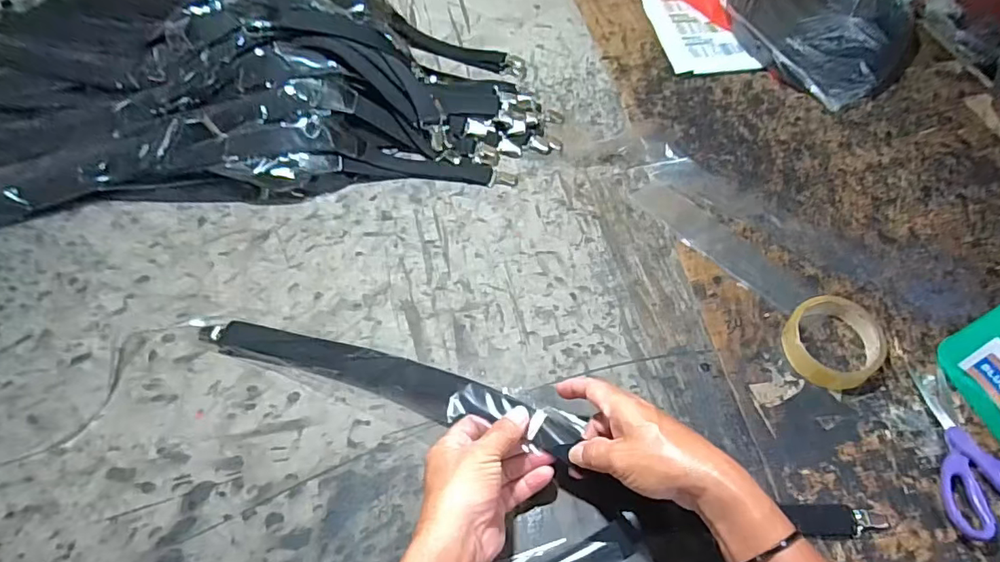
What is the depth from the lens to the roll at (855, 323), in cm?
53.3
